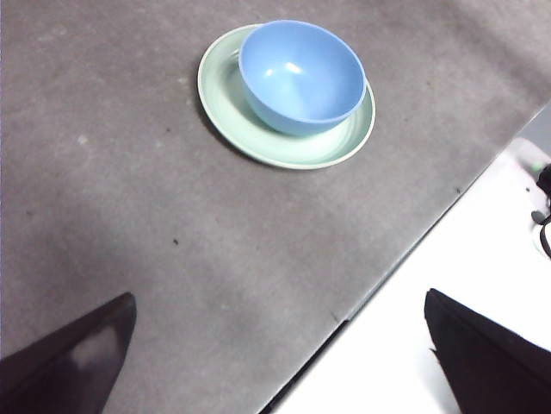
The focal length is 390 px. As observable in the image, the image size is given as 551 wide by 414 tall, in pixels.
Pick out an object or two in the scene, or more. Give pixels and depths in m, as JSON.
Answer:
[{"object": "plate", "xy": [224, 100], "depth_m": 0.429}, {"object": "bowl", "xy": [300, 75], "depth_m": 0.466}]

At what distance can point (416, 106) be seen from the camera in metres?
0.506

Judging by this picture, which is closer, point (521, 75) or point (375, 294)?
point (375, 294)

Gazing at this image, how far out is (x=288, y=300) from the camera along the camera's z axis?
35.2cm

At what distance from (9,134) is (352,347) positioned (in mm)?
366

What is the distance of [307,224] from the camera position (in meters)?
0.391

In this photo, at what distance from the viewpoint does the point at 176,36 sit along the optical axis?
46.3cm

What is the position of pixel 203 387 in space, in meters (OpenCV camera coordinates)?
(-0.061, 0.140, 0.306)

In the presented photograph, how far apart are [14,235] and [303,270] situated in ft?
0.812

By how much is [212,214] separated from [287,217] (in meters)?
0.074

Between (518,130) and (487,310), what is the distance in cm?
27.1

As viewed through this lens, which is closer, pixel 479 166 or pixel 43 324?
pixel 43 324

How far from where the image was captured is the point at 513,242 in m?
0.438

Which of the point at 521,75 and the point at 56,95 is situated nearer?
the point at 56,95

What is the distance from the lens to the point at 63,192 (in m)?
0.348

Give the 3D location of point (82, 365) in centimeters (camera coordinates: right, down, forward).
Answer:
(-4.8, 3.8, 9.4)

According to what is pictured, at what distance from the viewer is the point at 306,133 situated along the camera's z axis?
0.401 m

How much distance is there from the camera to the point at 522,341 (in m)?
0.088
